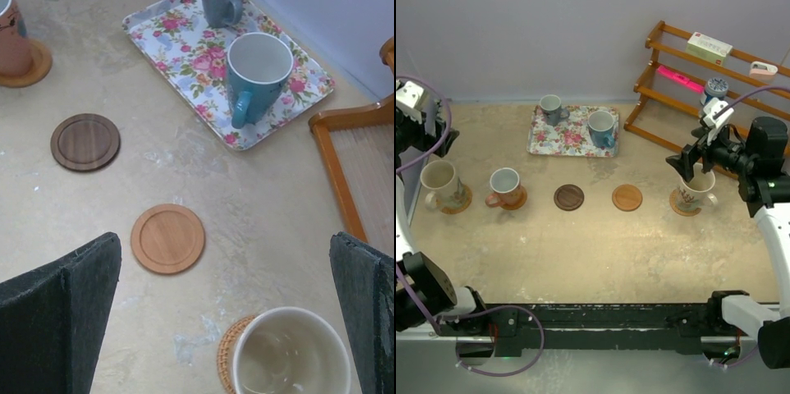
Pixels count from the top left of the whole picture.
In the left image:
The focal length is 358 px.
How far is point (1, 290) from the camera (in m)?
0.087
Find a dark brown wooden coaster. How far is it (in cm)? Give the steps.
Position in the image: (85, 142)
Opposite edges: (50, 142), (120, 142)
Apparent size = 120 - 50 = 70 px
Real size ~ 9.0 cm
Distance = focal length * real size / apparent size = 358 * 9.0 / 70 = 46.0 cm
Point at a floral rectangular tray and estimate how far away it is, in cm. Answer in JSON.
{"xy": [186, 62], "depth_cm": 54.9}
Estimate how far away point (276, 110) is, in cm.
53.4
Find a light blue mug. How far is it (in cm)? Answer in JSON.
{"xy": [256, 69], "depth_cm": 47.9}
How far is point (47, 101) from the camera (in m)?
0.499
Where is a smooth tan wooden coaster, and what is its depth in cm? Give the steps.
Position in the image: (167, 238)
Opposite edges: (130, 239), (205, 239)
Apparent size = 205 - 130 = 75 px
Real size ~ 9.1 cm
Distance = focal length * real size / apparent size = 358 * 9.1 / 75 = 43.4 cm
